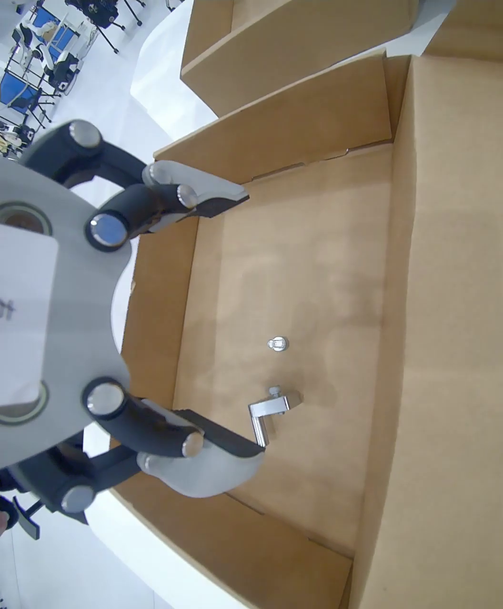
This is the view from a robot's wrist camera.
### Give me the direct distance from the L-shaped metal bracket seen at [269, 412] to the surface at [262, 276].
It comes to 11.4 centimeters.

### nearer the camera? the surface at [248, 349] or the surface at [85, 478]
The surface at [85, 478] sits closer.

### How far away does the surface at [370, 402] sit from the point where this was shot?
That's 15.9 centimeters.

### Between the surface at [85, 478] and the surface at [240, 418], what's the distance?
It's about 15.4 centimeters.

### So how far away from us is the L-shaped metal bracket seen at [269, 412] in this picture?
17.0 centimeters or so.

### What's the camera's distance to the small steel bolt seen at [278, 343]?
Maybe 18.9 centimeters.

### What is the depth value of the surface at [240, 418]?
About 20.8 centimeters from the camera.

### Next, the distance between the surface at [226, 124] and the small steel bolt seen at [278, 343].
They're about 17.6 centimeters apart.

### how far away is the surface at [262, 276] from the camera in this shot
The surface at [262, 276] sits about 21.1 centimeters away.

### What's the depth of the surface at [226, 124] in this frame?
The camera is 16.6 centimeters from the surface at [226, 124].

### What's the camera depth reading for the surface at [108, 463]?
Around 7.5 centimeters.

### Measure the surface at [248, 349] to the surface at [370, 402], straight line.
10.6 centimeters or so.

